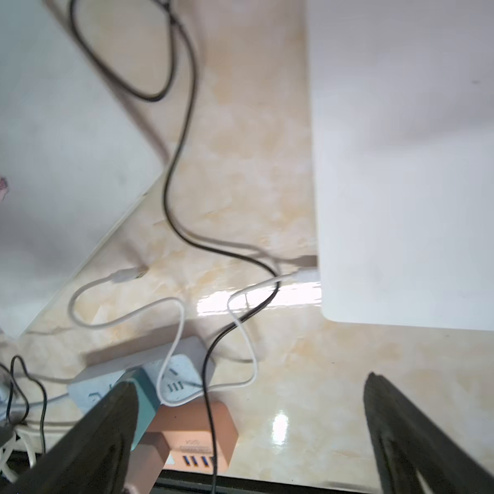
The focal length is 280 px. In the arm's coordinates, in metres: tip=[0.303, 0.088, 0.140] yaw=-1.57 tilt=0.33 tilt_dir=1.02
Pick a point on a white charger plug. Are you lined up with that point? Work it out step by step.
White charger plug: pixel (306, 273)
Spot straight below the gripper: (299, 260)
Error right in the picture ≈ 0.006 m
Error up in the picture ≈ -0.009 m
Picture right, in the arm's axes = (cos(yaw), sin(yaw)) = (cos(-1.57), sin(-1.57)) = (0.001, -1.000)
Picture up, in the arm's axes = (-sin(yaw), cos(yaw)) = (1.000, 0.001)
Move = error right × picture right + error up × picture up = 0.006 × (0.001, -1.000) + (-0.009) × (1.000, 0.001) = (-0.009, -0.006) m
Goal = tip + move = (0.303, 0.088) + (-0.009, -0.006) = (0.294, 0.082) m
Distance to move = √((-0.009)² + (-0.006)²) = 0.011 m
Lined up (within 0.02 m)? 0.011 < 0.02, so yes
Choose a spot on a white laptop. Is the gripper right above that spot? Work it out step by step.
White laptop: pixel (462, 171)
Spot straight below the gripper: (299, 260)
Error right in the picture ≈ 0.093 m
Error up in the picture ≈ 0.066 m
Picture right, in the arm's axes = (cos(yaw), sin(yaw)) = (cos(-1.57), sin(-1.57)) = (0.001, -1.000)
Picture up, in the arm's axes = (-sin(yaw), cos(yaw)) = (1.000, 0.001)
Move = error right × picture right + error up × picture up = 0.093 × (0.001, -1.000) + 0.066 × (1.000, 0.001) = (0.066, -0.093) m
Goal = tip + move = (0.303, 0.088) + (0.066, -0.093) = (0.369, -0.005) m
Distance to move = √(0.066² + (-0.093)²) = 0.114 m
Lined up (within 0.02 m)? 0.114 ≥ 0.02, so no
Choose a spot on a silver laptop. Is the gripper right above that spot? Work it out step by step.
Silver laptop: pixel (12, 149)
Spot straight below the gripper: (299, 260)
Error right in the picture ≈ -0.251 m
Error up in the picture ≈ 0.075 m
Picture right, in the arm's axes = (cos(yaw), sin(yaw)) = (cos(-1.57), sin(-1.57)) = (0.001, -1.000)
Picture up, in the arm's axes = (-sin(yaw), cos(yaw)) = (1.000, 0.001)
Move = error right × picture right + error up × picture up = -0.251 × (0.001, -1.000) + 0.075 × (1.000, 0.001) = (0.075, 0.251) m
Goal = tip + move = (0.303, 0.088) + (0.075, 0.251) = (0.378, 0.339) m
Distance to move = √(0.075² + 0.251²) = 0.262 m
Lined up (within 0.02 m)? 0.262 ≥ 0.02, so no
